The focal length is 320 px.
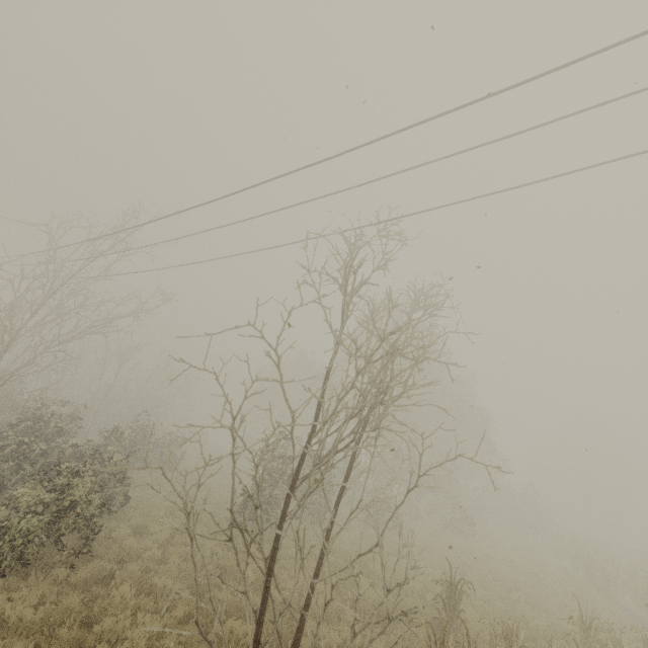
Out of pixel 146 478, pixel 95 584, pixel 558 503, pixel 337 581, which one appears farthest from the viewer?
pixel 558 503

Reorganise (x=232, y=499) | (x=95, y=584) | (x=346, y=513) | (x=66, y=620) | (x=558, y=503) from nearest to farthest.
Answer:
(x=232, y=499)
(x=66, y=620)
(x=95, y=584)
(x=346, y=513)
(x=558, y=503)

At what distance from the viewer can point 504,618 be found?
35.4ft

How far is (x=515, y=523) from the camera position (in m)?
29.8

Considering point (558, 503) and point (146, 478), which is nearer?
point (146, 478)

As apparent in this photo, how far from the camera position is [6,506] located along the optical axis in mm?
8359

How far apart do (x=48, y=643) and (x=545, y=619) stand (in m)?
14.9

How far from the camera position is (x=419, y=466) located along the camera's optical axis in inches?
244

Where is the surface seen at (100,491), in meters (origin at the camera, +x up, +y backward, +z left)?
(-6.22, -12.02, 8.28)

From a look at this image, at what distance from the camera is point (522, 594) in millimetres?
12914

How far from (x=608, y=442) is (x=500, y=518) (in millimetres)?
32056

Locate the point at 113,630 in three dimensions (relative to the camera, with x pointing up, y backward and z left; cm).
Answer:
(-573, -606, 393)

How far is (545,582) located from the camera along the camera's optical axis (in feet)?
53.7

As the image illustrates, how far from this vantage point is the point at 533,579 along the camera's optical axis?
634 inches

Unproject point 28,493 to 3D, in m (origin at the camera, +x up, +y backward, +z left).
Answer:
(-4.26, -8.14, 7.42)

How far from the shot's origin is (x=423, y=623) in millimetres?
6316

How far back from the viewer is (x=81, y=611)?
666 cm

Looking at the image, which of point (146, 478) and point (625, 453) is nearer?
point (146, 478)

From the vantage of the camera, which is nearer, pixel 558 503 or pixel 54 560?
pixel 54 560

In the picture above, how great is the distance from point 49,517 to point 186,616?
13.5 feet

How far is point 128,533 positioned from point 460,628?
10.8 metres
